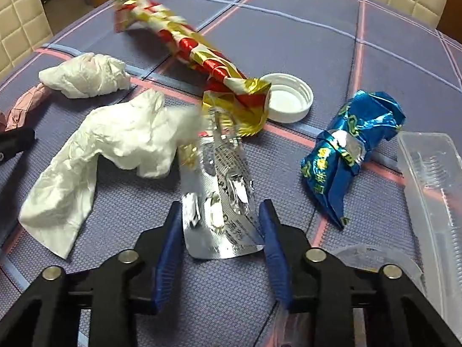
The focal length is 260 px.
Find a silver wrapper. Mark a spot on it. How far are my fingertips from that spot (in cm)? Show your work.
Where the fingertips would meet: at (224, 213), depth ≈ 12.9 cm
Silver wrapper: at (218, 194), depth ≈ 11.8 cm
Ahead = object depth - fingertip depth = 11.8 - 12.9 = -1.1 cm
Right of the fingertips ≈ -0.3 cm
Down from the fingertips ≈ -1.2 cm
Total distance = √(ahead² + right² + down²) = √((-1.1)² + (-0.3)² + (-1.2)²) = 1.7 cm
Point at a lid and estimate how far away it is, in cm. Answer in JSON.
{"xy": [290, 97], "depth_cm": 17.3}
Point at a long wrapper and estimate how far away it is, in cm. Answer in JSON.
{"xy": [234, 93], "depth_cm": 14.3}
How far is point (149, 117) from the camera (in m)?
0.132
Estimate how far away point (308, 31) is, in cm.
24.8
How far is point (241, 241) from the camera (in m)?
0.110
